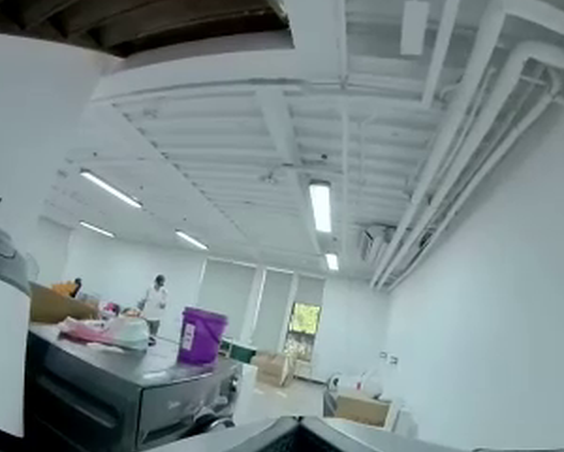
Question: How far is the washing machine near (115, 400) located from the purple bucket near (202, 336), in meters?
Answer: 0.42 metres

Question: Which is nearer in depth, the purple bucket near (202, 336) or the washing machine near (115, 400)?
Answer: the washing machine

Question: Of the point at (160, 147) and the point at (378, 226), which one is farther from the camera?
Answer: the point at (378, 226)

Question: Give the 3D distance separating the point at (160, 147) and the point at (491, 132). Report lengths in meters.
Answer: 3.09 metres

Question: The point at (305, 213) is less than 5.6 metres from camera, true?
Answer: yes

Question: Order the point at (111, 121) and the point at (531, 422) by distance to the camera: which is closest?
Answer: the point at (531, 422)

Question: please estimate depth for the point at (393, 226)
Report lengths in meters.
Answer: 3.68 metres

